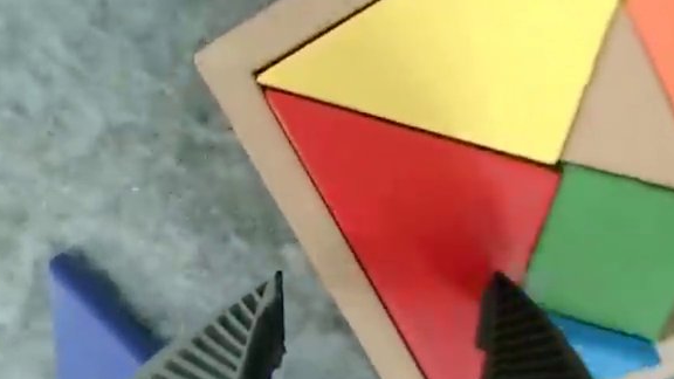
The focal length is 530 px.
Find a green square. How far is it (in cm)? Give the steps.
Pixel: (619, 241)
Edge pixels: (594, 323), (640, 183)
Size in pixels = sqrt((640 - 594)**2 + (323 - 183)**2) = 147 px
Actual size ~ 3.4 cm
Depth = focal length * actual size / size in pixels = 530 * 3.4 / 147 = 12.3 cm
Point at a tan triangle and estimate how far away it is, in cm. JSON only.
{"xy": [627, 132], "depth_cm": 11.3}
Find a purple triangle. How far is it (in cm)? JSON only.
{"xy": [102, 346], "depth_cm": 13.6}
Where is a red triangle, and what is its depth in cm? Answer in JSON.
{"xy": [435, 212], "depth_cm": 11.9}
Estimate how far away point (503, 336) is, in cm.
10.2
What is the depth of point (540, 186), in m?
0.116
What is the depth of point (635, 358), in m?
0.122
